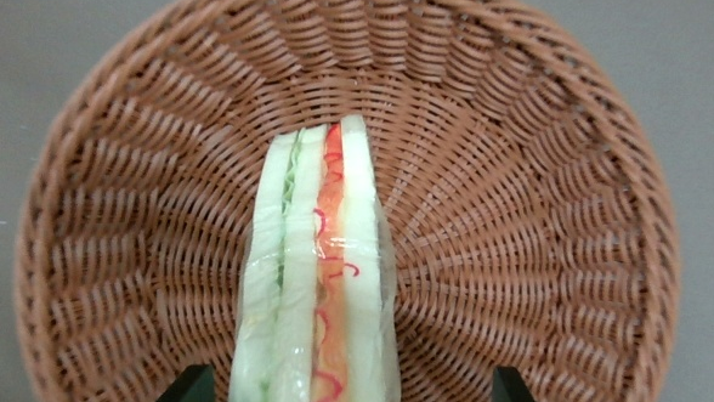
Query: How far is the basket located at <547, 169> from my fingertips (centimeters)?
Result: 14.6 centimeters.
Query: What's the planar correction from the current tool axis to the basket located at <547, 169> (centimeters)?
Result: Right: 9.3 centimeters, up: 6.6 centimeters.
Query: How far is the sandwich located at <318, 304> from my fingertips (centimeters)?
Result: 3.2 centimeters.
